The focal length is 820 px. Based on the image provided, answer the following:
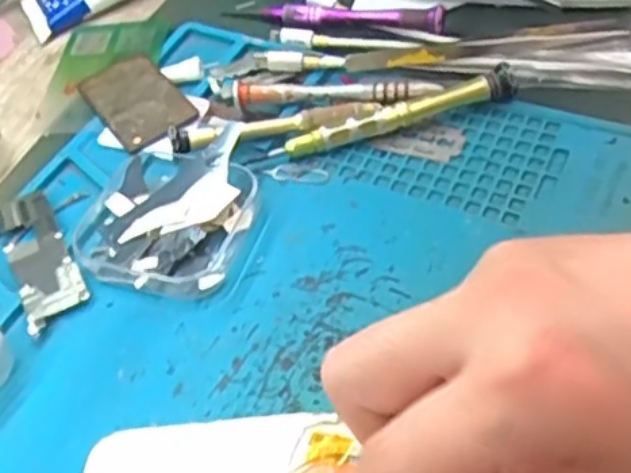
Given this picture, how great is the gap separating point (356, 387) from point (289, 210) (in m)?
0.138

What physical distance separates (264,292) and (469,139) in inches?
4.45

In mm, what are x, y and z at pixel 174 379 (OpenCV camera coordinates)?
(-50, 51, 293)

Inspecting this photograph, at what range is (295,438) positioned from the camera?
264 millimetres

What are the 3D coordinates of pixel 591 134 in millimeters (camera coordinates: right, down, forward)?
(117, -43, 345)

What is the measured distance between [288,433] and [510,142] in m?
0.162

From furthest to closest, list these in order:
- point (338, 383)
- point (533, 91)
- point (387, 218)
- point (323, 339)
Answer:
point (533, 91)
point (387, 218)
point (323, 339)
point (338, 383)

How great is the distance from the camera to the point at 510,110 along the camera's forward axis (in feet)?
1.177

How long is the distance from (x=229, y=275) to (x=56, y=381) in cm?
7.4

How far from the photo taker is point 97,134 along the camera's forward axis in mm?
376

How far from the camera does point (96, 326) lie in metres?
0.312

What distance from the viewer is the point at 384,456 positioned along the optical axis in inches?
7.62

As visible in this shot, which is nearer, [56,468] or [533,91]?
[56,468]

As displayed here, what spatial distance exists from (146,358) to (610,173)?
0.197 m

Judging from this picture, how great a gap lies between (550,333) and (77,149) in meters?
0.258

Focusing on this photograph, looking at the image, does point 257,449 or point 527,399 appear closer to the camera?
point 527,399

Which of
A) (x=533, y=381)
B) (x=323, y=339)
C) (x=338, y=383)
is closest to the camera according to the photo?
(x=533, y=381)

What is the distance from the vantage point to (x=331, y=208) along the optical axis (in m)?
0.335

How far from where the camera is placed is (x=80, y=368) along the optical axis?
302 mm

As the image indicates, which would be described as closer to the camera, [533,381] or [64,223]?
[533,381]

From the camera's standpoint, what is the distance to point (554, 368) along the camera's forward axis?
17.4cm

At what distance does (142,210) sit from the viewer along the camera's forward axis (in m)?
0.334

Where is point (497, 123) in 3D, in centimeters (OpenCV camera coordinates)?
(8.0, -4.9, 35.6)
